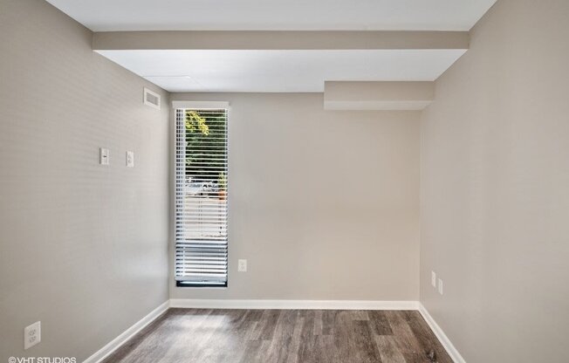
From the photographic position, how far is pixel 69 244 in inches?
93.4

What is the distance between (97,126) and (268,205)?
6.04 feet

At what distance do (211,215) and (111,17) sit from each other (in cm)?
214

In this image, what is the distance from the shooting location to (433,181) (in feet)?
11.1

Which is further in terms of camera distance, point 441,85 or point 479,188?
point 441,85

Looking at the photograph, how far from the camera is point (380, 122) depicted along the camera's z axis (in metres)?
3.88

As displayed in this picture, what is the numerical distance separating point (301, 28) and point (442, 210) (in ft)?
6.13

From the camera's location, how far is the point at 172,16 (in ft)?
7.75

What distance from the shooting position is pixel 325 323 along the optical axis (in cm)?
349

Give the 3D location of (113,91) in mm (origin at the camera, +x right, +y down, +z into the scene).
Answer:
(-1326, -702, 2877)

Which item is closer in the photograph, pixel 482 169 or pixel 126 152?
pixel 482 169

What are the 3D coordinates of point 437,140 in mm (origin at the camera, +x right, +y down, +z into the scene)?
(1356, -367, 3277)

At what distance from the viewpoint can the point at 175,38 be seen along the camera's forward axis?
259 cm

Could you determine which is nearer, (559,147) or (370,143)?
(559,147)

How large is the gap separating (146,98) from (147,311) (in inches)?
78.2

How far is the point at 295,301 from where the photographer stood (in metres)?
3.91

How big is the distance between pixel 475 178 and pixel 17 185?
8.88ft

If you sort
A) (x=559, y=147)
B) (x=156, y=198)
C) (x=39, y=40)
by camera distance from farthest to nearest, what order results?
(x=156, y=198) > (x=39, y=40) > (x=559, y=147)

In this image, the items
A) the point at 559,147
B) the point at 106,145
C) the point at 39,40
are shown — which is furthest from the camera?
the point at 106,145

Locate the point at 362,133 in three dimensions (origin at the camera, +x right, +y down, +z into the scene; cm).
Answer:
(82, -51, 389)

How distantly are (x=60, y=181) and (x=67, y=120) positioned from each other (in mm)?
394

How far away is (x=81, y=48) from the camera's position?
2.48 metres

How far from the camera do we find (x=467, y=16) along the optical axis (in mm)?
2307
